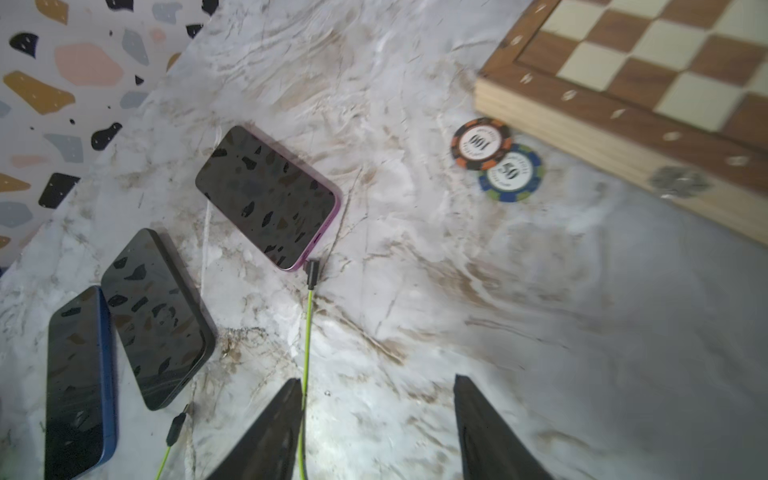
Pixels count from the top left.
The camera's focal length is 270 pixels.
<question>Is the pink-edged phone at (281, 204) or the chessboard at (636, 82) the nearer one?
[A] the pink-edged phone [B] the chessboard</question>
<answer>[B]</answer>
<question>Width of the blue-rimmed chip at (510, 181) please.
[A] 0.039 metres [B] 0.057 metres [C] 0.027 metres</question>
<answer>[A]</answer>
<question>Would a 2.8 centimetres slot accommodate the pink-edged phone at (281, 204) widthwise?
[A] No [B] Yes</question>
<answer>[A]</answer>
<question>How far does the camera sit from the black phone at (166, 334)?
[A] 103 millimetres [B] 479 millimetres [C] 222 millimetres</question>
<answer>[C]</answer>
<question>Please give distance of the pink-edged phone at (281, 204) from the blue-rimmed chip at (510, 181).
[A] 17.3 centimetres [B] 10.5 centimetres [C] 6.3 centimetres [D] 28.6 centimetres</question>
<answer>[A]</answer>
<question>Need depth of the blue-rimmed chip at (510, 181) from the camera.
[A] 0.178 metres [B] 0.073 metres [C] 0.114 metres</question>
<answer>[A]</answer>
